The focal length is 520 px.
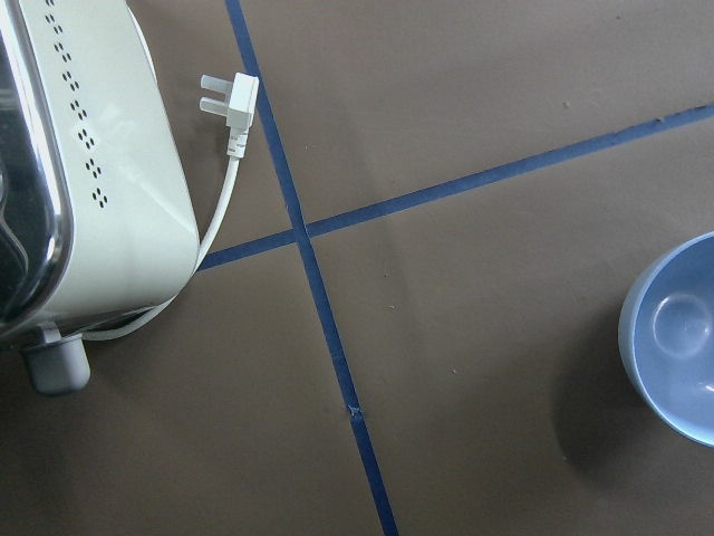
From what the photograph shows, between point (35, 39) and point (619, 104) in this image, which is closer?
point (35, 39)

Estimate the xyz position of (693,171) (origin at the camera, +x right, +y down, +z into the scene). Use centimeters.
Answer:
(23.8, -7.1, 36.6)

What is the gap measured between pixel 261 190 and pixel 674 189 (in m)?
0.29

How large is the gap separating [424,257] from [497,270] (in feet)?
0.17

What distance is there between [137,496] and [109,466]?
30 mm

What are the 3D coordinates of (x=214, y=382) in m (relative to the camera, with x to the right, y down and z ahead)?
(-0.103, 0.080, 0.374)

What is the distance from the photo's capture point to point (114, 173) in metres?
0.25

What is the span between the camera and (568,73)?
368 mm

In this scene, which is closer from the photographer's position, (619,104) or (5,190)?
(5,190)

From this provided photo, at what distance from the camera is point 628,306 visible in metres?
0.33

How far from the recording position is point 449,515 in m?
0.37

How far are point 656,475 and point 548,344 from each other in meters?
0.12

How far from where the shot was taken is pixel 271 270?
373 millimetres

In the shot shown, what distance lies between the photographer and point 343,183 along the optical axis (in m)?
0.37

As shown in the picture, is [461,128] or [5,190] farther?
[461,128]

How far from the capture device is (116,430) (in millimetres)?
376

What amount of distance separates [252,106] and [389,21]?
117 millimetres

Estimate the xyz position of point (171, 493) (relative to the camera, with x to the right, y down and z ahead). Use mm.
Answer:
(-135, 160, 375)

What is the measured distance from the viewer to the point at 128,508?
376mm

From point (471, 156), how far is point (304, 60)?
138 millimetres

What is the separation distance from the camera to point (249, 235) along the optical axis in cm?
37.4
